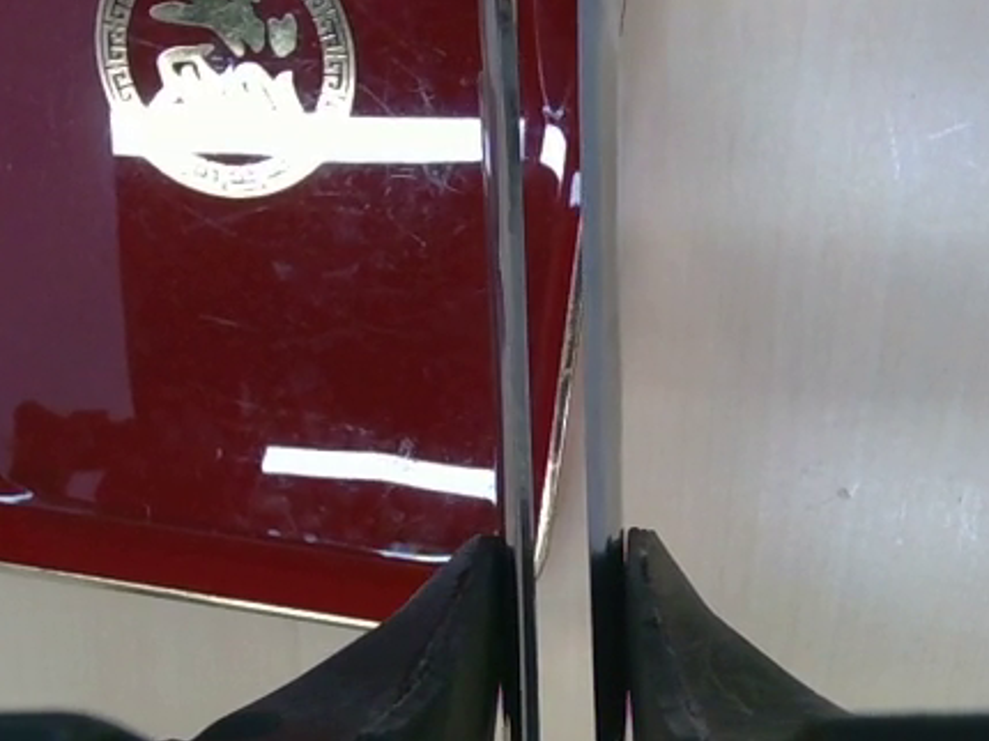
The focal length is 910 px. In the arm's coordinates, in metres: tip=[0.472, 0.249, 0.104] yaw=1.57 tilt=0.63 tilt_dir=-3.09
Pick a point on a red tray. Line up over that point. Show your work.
Red tray: at (162, 364)
Spot straight below the gripper: (589, 447)
Offset right in the picture: about -0.100 m
Offset up in the picture: about 0.022 m
Picture right, in the arm's axes = (cos(yaw), sin(yaw)) = (cos(1.57), sin(1.57)) = (0.001, 1.000)
Picture up, in the arm's axes = (-sin(yaw), cos(yaw)) = (-1.000, 0.001)
Move = offset right * picture right + offset up * picture up = -0.100 * (0.001, 1.000) + 0.022 * (-1.000, 0.001) = (-0.022, -0.100) m
Goal = tip + move = (0.472, 0.249) + (-0.022, -0.100) = (0.450, 0.149) m
Distance to move = sqrt((-0.022)^2 + (-0.100)^2) = 0.102 m
Lined up before the move (within 0.02 m)? 0.102 >= 0.02, so no
